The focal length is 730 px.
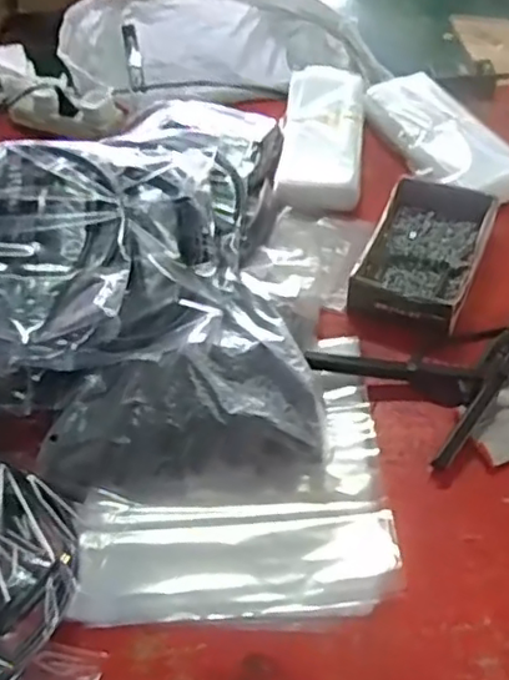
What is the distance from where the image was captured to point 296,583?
0.600 meters

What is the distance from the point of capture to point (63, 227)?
31.72 inches

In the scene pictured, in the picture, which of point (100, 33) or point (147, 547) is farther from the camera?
point (100, 33)

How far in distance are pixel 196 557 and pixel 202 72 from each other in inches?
42.45

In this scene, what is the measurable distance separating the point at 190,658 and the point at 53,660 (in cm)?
11.0

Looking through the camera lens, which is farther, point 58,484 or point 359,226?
point 359,226

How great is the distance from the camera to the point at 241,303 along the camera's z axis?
2.532 feet

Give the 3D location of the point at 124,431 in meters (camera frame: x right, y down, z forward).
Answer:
(-0.121, 0.086, 0.679)

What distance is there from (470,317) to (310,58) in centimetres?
64.5

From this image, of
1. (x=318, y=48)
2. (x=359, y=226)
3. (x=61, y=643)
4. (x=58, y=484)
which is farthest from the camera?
(x=318, y=48)

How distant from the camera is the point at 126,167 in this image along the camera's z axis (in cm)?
85.5

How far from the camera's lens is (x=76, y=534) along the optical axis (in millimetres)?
658

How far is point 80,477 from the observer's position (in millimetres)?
669

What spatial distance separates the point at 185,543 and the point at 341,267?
40.2cm

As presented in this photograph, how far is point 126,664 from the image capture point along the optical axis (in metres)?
0.573

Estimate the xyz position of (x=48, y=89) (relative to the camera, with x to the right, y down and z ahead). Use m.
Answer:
(-0.297, -0.359, 1.124)

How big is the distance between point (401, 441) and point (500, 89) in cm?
67.9

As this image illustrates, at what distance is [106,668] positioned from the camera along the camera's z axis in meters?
0.573

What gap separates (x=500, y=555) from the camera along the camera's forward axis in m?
0.604

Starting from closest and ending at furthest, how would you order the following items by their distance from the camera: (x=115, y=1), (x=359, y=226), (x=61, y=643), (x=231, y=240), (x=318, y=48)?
(x=61, y=643)
(x=231, y=240)
(x=359, y=226)
(x=318, y=48)
(x=115, y=1)

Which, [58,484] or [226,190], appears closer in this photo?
[58,484]

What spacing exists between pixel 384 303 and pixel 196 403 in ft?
0.813

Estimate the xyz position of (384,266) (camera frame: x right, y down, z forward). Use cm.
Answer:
(15.4, -8.5, 86.1)
